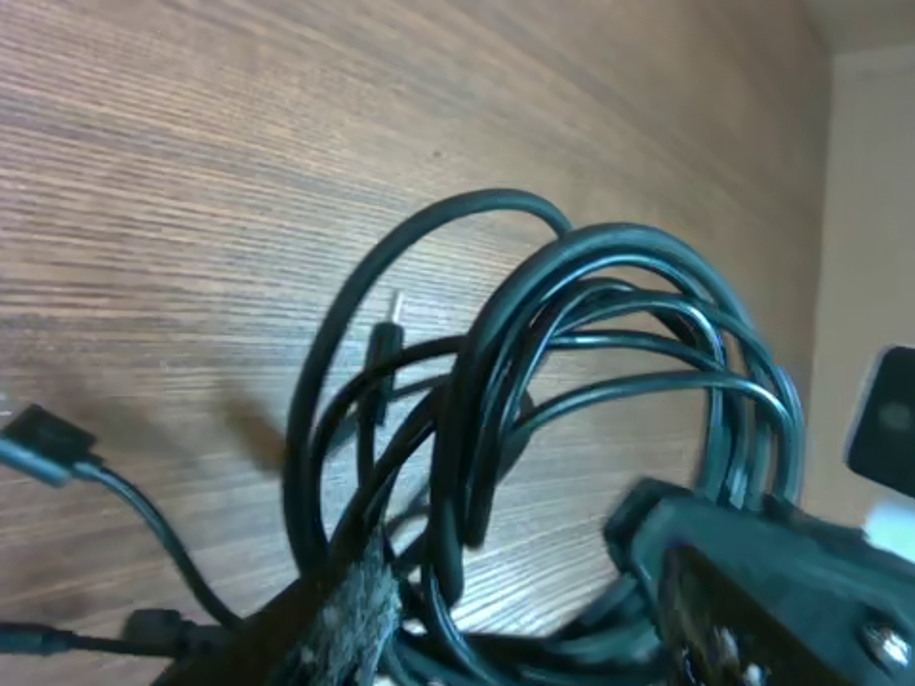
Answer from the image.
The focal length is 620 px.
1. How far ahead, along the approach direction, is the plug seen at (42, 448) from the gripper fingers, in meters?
0.07 m
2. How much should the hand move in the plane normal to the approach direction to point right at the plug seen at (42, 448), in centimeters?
left 14 cm, then down 3 cm
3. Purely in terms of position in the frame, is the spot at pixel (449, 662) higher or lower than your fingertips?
lower
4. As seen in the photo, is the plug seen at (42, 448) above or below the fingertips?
above
